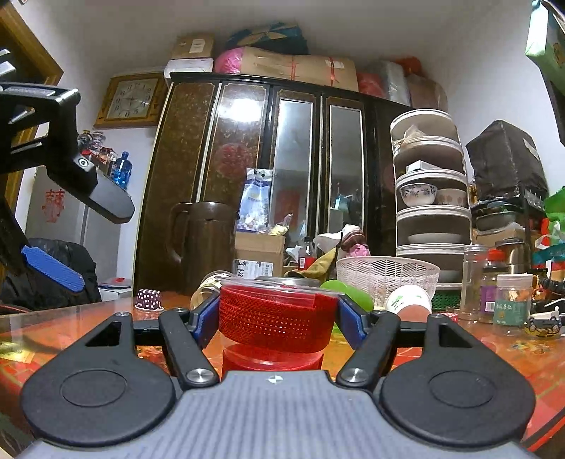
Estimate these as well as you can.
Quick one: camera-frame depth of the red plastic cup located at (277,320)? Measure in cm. Depth: 9.9 centimeters.
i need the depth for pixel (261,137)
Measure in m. Looks like 1.384 meters.
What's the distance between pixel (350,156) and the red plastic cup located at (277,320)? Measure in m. Approximately 1.476 meters.
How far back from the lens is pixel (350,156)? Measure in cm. 142.9 centimeters or so.
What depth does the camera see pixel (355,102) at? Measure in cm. Close to 148.6 centimeters.
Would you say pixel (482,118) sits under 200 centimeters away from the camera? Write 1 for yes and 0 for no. 1
